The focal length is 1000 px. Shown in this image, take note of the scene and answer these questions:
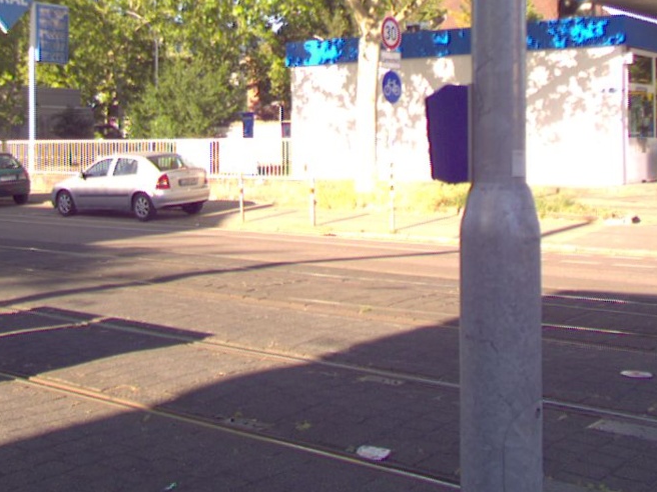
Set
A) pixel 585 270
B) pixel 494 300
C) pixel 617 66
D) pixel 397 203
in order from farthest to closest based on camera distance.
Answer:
pixel 617 66, pixel 397 203, pixel 585 270, pixel 494 300

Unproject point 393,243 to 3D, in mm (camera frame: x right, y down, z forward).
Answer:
(1025, -55, 16615)

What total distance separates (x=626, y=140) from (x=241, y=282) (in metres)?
15.9

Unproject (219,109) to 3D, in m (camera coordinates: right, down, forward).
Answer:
(-3.66, -4.43, 32.97)

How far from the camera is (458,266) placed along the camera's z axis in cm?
1205

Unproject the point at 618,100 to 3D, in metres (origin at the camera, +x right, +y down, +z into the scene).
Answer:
(6.56, -3.27, 23.30)

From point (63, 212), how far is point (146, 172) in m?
2.81

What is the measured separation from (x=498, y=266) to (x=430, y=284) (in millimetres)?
2825

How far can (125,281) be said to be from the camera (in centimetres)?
1012

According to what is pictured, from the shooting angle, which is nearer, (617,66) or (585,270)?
(585,270)

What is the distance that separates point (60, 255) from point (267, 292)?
14.1 feet

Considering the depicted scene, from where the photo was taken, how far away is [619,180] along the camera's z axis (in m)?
23.5

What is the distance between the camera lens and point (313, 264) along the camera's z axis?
11685 millimetres

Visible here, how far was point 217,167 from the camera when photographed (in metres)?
30.6

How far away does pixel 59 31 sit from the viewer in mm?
31075

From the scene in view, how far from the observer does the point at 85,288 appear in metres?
9.46

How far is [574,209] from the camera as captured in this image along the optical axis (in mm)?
19005

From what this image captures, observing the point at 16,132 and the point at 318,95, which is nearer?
the point at 318,95

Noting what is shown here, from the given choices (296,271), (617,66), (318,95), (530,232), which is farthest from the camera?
(318,95)

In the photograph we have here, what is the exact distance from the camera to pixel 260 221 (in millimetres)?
20383

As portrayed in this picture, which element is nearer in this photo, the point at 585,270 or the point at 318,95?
the point at 585,270

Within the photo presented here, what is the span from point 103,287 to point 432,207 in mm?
11493

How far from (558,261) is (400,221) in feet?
20.3
